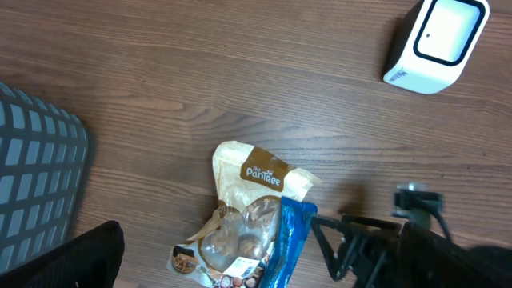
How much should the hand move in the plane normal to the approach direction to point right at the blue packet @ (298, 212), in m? 0.059 m right; 0.181 m down
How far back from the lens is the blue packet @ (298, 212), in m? 0.376 m
